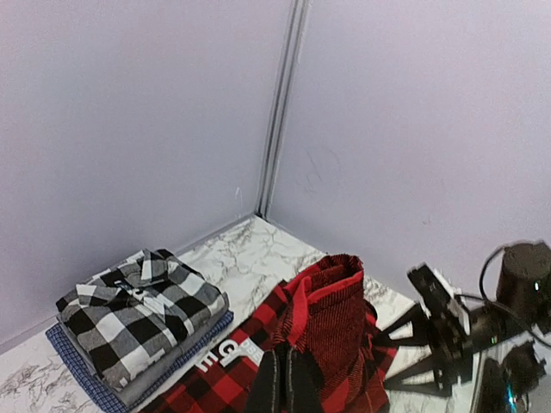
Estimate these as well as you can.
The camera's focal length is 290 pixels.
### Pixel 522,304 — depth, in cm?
I'd say 21.9 cm.

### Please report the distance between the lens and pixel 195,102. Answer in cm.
The camera is 53.6 cm from pixel 195,102.

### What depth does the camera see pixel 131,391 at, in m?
The camera is 0.318 m from pixel 131,391.

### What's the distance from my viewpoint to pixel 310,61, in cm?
Somewhere near 65.8 cm.

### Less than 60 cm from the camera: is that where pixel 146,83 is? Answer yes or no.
yes

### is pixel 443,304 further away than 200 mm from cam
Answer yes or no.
yes

